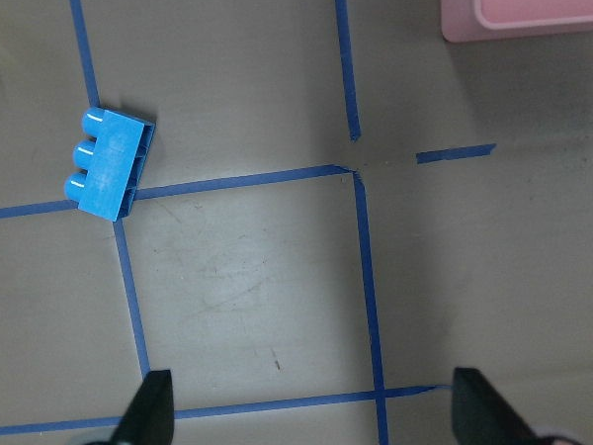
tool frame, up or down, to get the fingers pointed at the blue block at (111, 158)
Up

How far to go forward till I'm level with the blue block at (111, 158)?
0.257 m

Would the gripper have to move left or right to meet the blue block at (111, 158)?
Left

